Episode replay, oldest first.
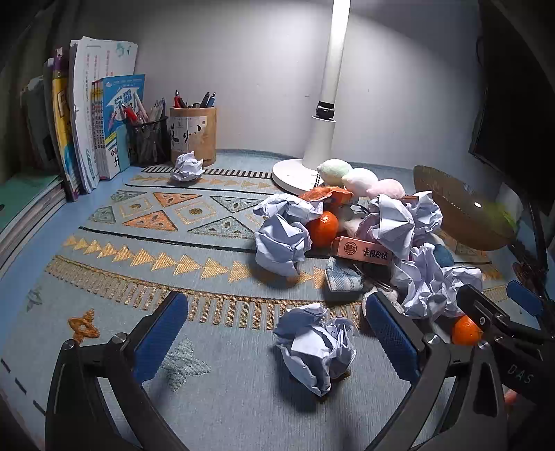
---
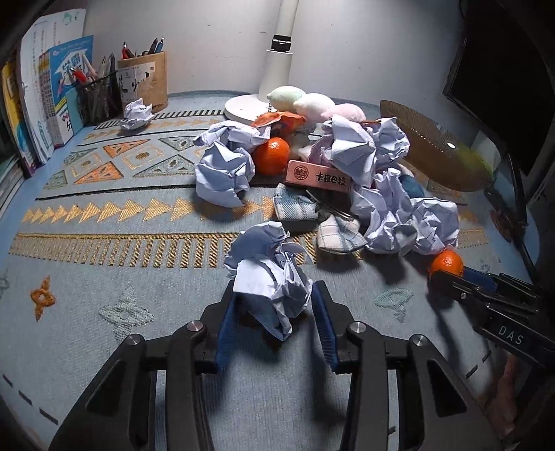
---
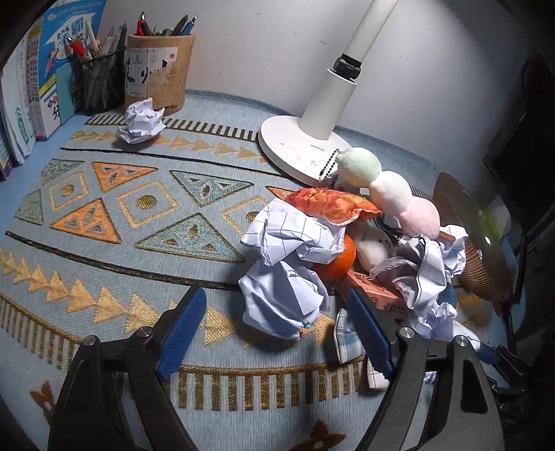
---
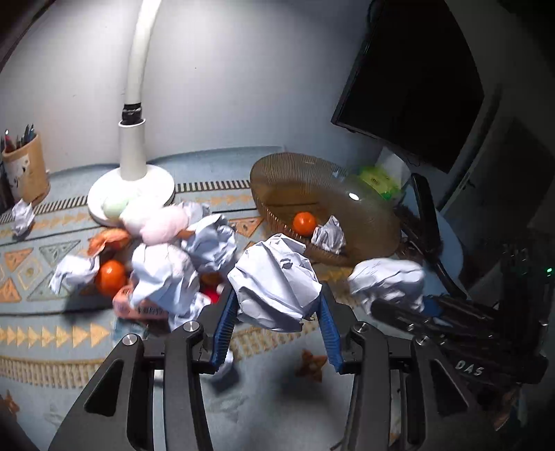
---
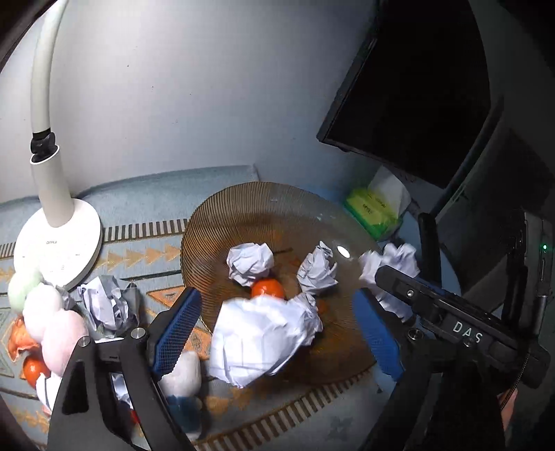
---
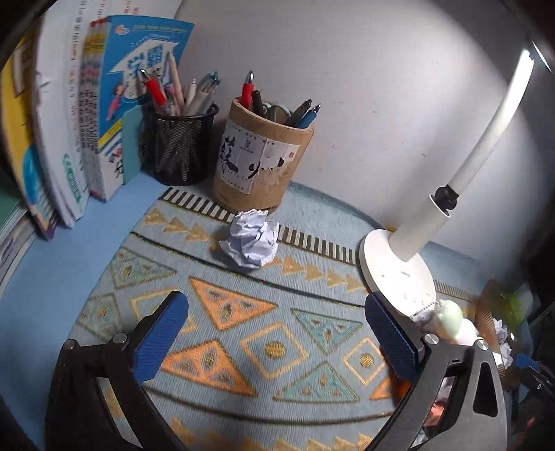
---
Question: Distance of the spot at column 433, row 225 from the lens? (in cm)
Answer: 23.6

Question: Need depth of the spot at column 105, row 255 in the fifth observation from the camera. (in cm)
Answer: 20.6

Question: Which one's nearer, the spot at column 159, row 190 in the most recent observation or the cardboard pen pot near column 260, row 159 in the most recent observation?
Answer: cardboard pen pot near column 260, row 159 in the most recent observation

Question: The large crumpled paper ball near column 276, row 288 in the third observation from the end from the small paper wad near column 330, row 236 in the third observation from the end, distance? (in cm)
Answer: 21.1

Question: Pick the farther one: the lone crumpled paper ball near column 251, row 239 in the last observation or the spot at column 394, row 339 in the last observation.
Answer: lone crumpled paper ball near column 251, row 239 in the last observation

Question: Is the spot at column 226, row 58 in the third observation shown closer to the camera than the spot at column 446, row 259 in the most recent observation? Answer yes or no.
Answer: yes

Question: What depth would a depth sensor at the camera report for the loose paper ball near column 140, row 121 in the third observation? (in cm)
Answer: 17.0

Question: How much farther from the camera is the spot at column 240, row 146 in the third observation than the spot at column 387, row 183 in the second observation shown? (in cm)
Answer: 8.8

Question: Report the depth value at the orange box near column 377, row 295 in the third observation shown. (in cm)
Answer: 13.5

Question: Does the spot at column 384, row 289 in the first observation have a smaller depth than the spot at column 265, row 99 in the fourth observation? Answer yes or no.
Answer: yes

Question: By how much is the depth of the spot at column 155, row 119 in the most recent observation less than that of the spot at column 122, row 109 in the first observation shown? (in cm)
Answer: 10.3

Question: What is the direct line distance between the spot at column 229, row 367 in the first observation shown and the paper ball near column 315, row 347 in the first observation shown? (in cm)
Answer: 6.5

